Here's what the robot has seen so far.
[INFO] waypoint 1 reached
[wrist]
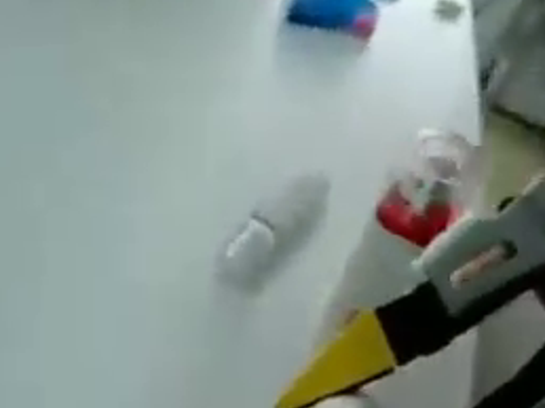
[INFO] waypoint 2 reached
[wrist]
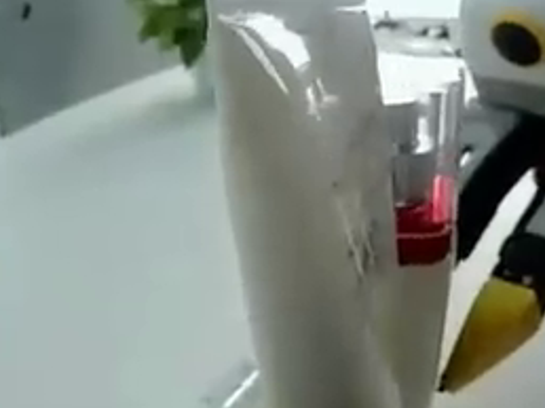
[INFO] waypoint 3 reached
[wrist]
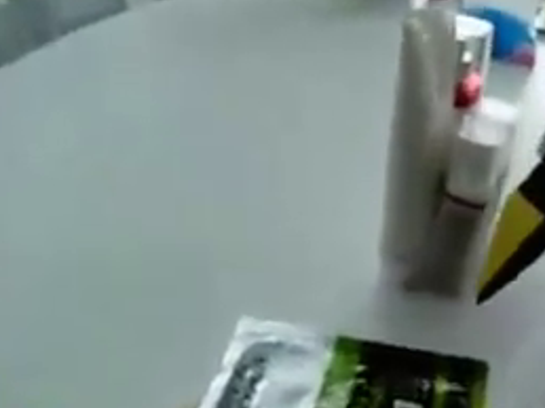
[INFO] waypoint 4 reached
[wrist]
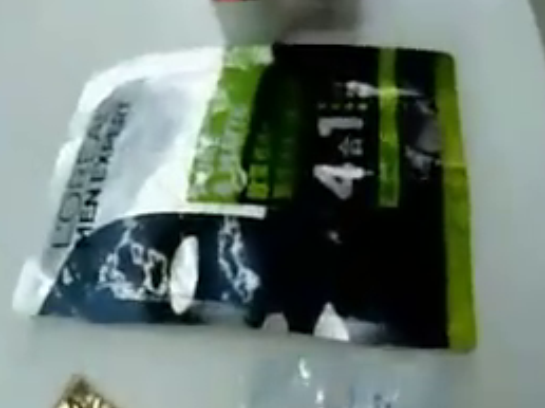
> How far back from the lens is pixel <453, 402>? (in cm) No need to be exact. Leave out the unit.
12
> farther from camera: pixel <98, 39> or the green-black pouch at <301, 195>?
pixel <98, 39>
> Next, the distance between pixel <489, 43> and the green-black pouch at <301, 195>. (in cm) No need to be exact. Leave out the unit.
11
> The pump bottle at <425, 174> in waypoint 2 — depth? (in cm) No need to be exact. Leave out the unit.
11
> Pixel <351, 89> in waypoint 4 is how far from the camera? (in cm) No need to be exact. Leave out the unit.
17
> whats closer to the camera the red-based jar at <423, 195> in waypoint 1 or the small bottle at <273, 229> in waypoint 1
red-based jar
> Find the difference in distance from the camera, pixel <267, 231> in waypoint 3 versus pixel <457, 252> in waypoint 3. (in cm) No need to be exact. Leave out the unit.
10
